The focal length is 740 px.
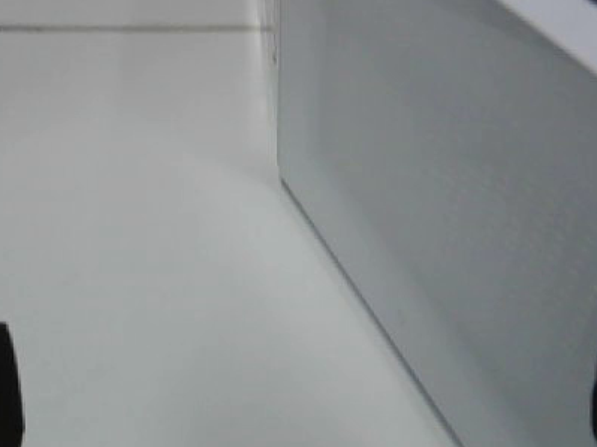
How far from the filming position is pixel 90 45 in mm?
691

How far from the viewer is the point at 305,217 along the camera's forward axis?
1.766 feet

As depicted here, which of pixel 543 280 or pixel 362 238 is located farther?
pixel 362 238

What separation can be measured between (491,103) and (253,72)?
1.296ft

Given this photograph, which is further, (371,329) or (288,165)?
(288,165)

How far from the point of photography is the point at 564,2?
27.2 cm

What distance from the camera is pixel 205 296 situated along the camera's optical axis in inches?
19.19

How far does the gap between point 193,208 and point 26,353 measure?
15.1 centimetres

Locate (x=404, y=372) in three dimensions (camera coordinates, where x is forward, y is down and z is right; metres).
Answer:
(0.449, 0.090, 0.064)

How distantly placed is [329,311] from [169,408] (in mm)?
116

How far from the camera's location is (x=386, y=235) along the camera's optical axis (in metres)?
0.422

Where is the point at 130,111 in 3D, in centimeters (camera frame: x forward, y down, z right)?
(62.3, -9.5, -14.2)

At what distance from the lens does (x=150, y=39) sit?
0.699 meters

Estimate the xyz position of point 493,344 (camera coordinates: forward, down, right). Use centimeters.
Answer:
(35.3, 5.7, 9.2)

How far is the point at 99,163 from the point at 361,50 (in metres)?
0.275

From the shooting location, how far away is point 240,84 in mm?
650

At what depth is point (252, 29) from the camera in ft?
2.337

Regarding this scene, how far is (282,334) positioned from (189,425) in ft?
0.261

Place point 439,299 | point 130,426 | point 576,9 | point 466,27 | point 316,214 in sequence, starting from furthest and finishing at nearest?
point 316,214 > point 130,426 > point 439,299 > point 466,27 > point 576,9

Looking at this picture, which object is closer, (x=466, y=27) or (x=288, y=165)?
(x=466, y=27)

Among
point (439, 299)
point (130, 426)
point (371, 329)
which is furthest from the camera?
point (371, 329)

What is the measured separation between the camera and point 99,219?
0.536 meters

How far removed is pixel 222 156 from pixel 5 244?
0.170m
